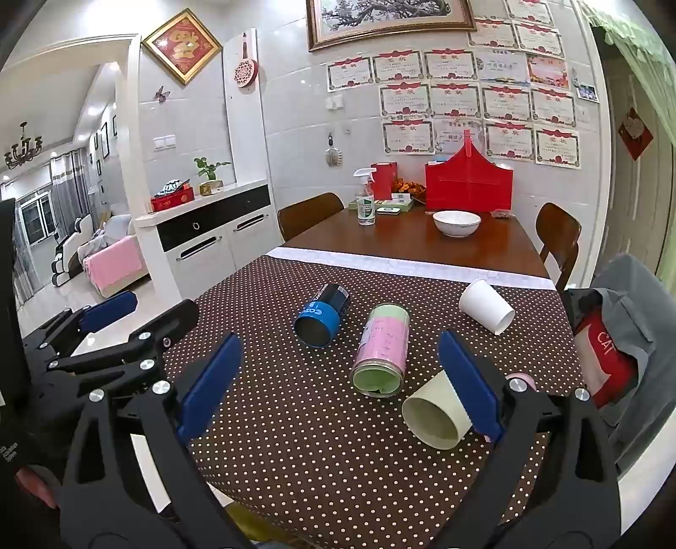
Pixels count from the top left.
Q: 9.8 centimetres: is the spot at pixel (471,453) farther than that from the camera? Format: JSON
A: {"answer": true}
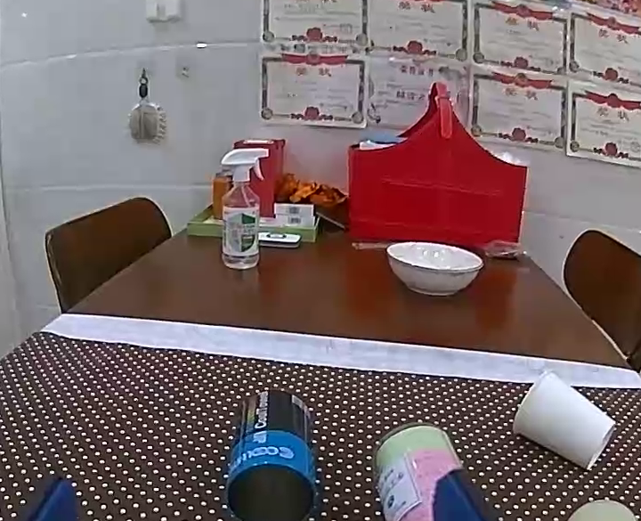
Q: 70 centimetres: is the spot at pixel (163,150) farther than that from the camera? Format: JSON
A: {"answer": true}
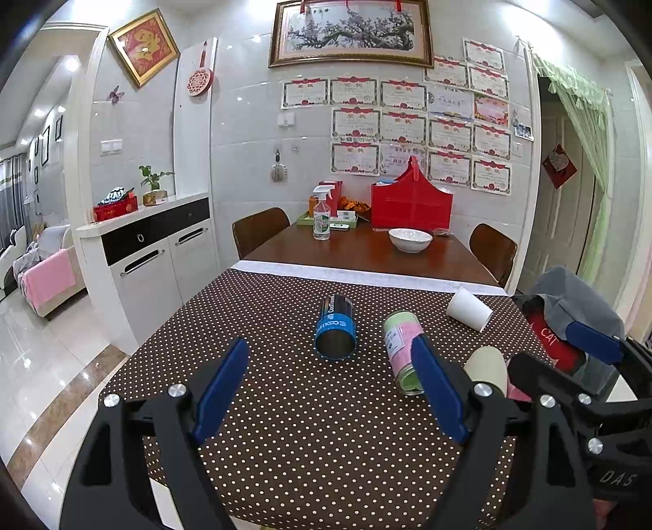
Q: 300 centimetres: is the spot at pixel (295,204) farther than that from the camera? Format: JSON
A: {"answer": false}
